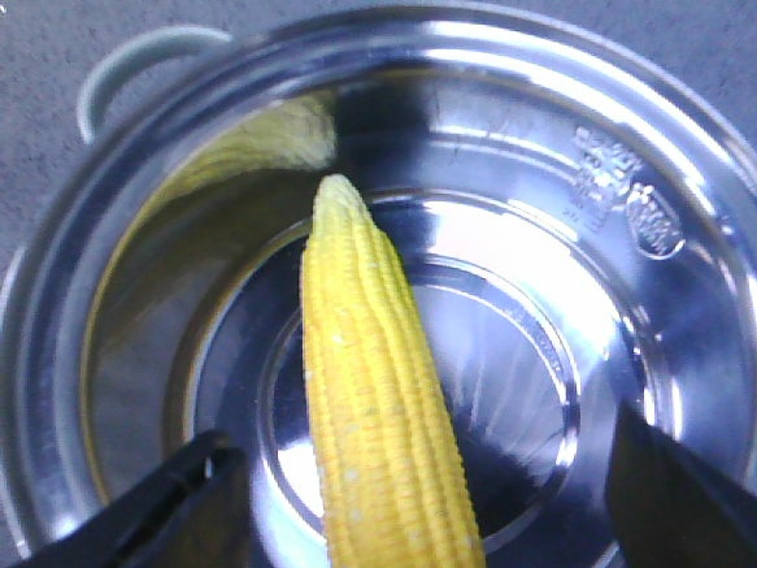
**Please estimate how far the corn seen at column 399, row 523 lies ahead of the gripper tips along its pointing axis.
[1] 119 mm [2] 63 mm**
2

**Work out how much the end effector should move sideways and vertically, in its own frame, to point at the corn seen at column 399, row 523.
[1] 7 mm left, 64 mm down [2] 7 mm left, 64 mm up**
1

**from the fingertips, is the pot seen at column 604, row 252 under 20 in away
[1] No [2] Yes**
2

